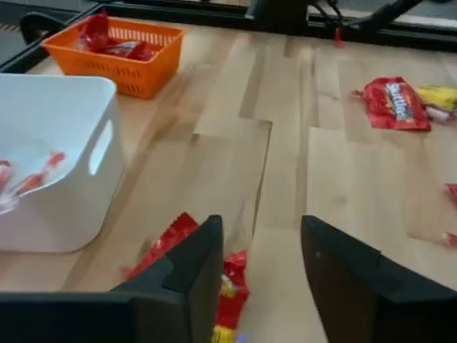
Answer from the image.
[request] If you counted objects on each side of the photo's vertical midline, which side's count, left or right, would include the red candy packet at x=394, y=103?
[reply] Right.
[request] To move the red candy packet at x=394, y=103 off the picture by the shortest route, should it be slid left or right?
[reply] Right.
[request] Scanning the photo from its left edge to its right, does the centre come before or after the white bin at x=13, y=115?
[reply] After.
